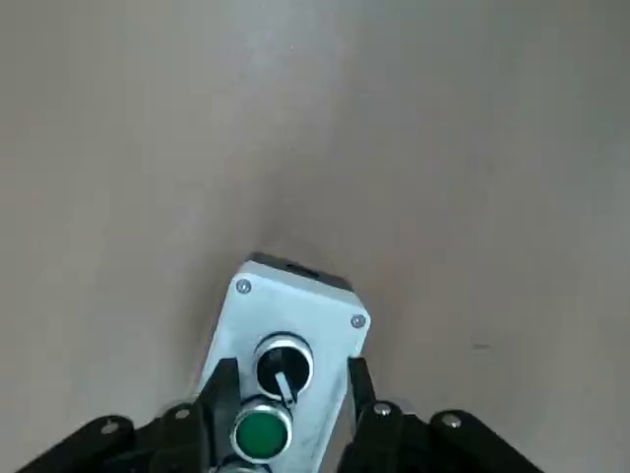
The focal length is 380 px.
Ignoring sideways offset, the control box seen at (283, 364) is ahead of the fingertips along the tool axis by 0.7 inches.
